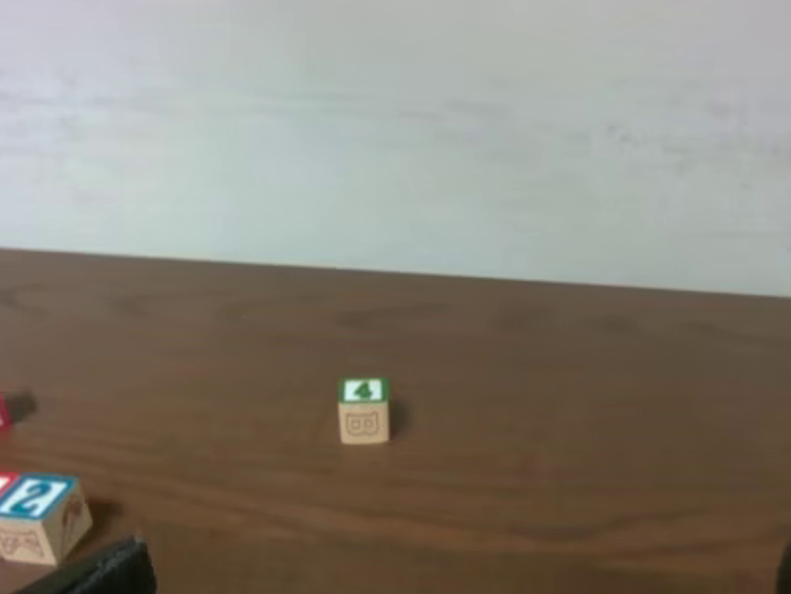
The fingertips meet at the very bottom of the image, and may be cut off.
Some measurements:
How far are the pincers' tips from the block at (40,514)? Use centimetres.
Roughly 27.8 centimetres.
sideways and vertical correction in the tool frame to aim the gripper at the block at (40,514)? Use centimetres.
19.3 centimetres to the left, 11.8 centimetres down.
